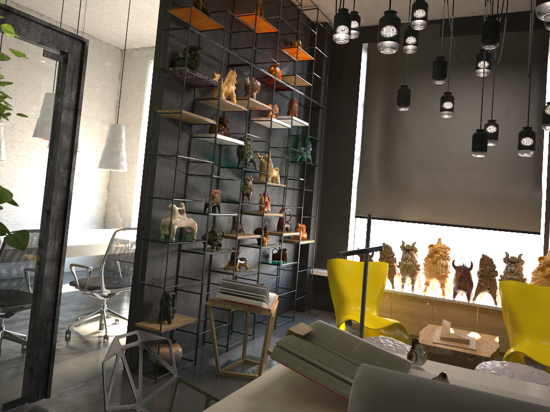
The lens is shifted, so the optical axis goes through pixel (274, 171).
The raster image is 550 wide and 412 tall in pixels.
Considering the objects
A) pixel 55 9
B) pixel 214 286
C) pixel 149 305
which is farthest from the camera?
pixel 214 286

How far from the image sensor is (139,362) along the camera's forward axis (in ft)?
6.72

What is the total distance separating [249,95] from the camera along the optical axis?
458cm

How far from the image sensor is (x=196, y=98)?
4.25 meters

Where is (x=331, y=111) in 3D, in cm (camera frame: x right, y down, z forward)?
(80, -85, 667)

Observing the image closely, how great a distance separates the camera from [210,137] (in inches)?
163

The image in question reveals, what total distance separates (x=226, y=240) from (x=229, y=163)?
782mm

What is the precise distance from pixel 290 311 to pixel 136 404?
445cm

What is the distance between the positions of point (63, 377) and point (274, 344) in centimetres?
216

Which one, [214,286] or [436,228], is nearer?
[214,286]

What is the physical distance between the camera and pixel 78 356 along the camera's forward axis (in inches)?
131

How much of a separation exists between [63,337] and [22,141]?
4.40 feet

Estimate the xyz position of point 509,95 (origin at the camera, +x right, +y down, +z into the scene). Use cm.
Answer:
(280, -91, 567)

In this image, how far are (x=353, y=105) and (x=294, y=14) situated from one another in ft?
4.81

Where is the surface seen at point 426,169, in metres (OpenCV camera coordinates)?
(1.91, -0.03, 6.01)

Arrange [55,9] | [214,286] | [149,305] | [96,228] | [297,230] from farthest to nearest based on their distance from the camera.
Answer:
[297,230], [214,286], [149,305], [96,228], [55,9]

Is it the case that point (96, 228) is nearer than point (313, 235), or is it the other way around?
point (96, 228)

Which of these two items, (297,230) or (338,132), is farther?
(338,132)

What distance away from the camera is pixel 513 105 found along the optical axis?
5.64m

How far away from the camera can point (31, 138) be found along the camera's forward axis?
9.67ft

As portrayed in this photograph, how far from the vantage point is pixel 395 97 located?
20.5 feet

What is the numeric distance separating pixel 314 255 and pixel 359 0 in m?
3.35

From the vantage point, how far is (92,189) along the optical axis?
3.36 m
